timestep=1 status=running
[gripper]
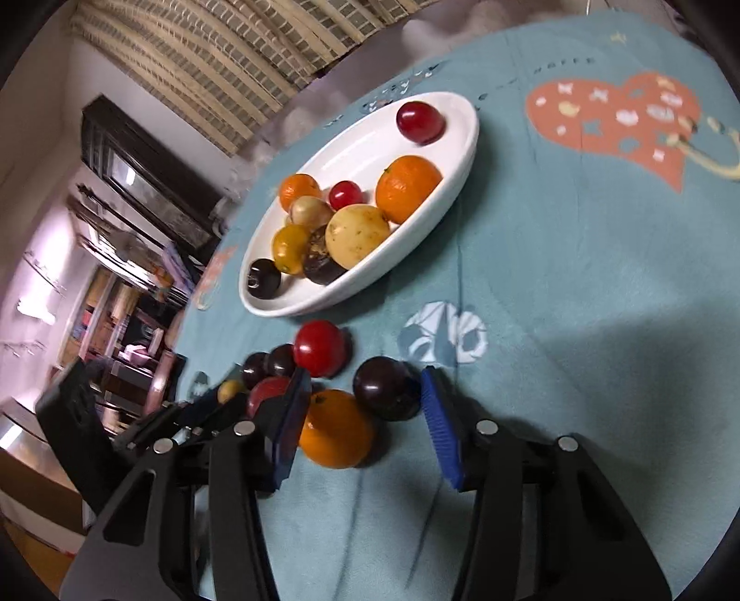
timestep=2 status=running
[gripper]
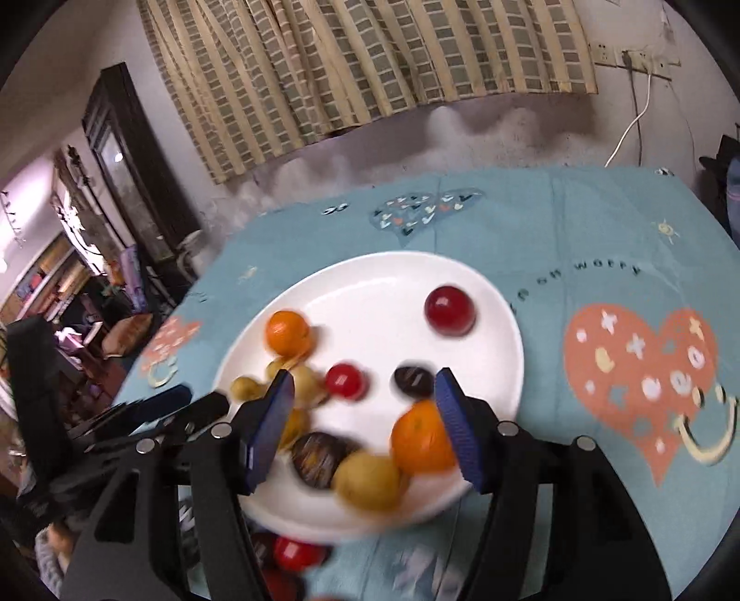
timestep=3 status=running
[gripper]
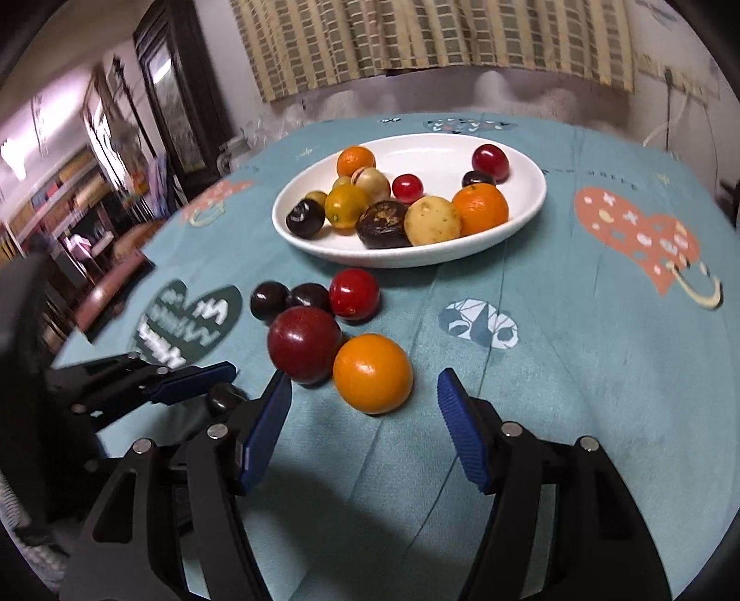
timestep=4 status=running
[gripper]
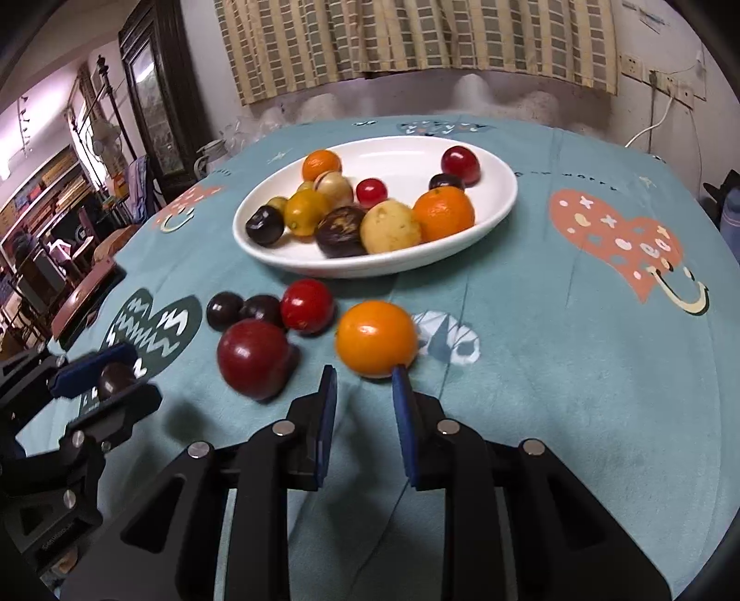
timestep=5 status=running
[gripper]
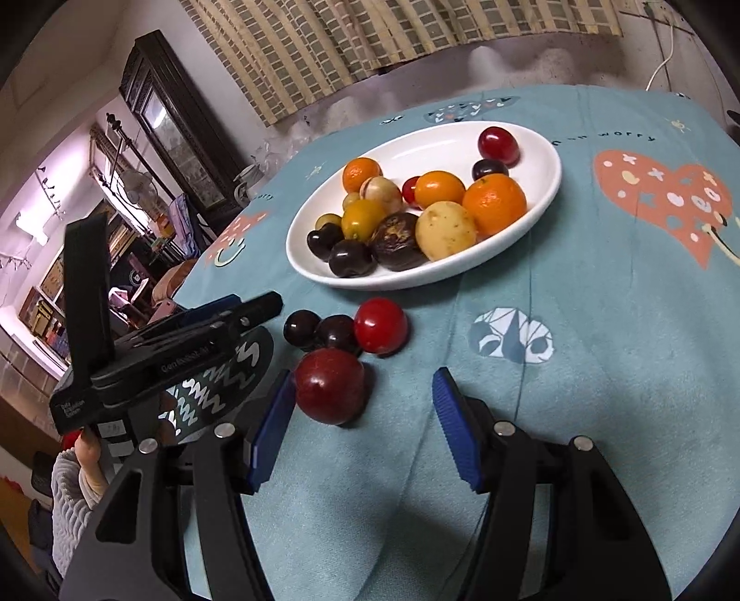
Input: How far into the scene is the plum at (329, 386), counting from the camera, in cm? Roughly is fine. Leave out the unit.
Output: 13
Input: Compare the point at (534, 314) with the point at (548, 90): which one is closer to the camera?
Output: point at (534, 314)
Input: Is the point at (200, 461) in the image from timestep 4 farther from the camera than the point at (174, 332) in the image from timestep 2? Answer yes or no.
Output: no
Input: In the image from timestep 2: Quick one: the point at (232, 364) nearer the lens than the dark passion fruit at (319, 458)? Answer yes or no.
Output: no
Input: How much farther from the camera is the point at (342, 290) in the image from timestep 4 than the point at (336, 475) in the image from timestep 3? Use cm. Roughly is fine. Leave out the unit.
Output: 7
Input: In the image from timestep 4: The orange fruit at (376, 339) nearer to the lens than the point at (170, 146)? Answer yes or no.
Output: yes
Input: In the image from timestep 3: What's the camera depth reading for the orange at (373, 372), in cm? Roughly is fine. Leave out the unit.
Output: 12
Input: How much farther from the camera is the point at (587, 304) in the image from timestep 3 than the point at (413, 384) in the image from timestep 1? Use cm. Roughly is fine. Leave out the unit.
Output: 2
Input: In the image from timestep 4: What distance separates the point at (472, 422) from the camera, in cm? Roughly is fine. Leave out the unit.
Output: 11
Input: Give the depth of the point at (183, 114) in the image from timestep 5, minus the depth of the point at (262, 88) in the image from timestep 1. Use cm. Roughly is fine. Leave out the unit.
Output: 18
